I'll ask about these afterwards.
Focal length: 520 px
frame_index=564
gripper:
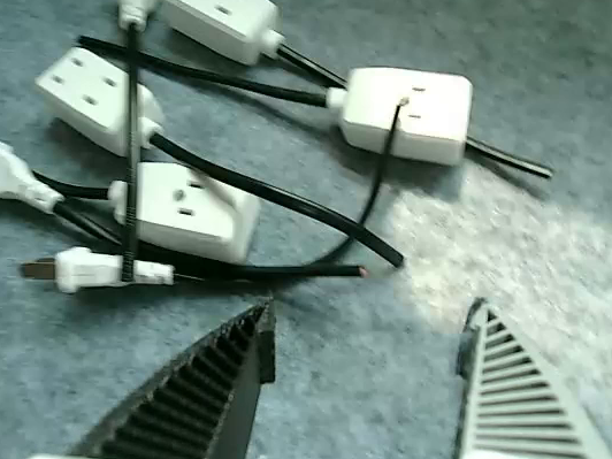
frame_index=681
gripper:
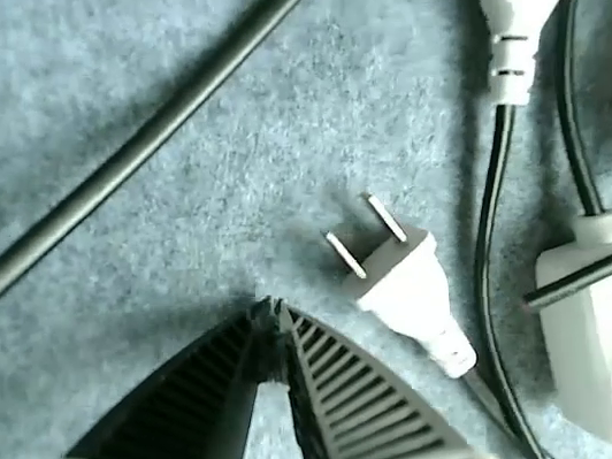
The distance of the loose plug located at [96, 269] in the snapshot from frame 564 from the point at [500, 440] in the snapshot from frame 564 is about 146 mm.
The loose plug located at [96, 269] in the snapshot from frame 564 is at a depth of 183 mm.
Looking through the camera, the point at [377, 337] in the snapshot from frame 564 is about 191 mm away.
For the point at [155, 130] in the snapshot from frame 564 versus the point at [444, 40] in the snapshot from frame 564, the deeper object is the point at [444, 40] in the snapshot from frame 564.
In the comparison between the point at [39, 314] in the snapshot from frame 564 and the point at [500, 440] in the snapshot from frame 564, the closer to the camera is the point at [500, 440] in the snapshot from frame 564.
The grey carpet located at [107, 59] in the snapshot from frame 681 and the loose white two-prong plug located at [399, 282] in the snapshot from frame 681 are 76 mm apart.
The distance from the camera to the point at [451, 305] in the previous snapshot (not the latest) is 195 mm.
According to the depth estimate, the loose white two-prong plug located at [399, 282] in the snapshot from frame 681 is 114 mm from the camera.
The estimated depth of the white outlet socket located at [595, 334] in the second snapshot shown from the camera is 123 mm.
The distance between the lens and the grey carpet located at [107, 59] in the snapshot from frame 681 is 104 mm.
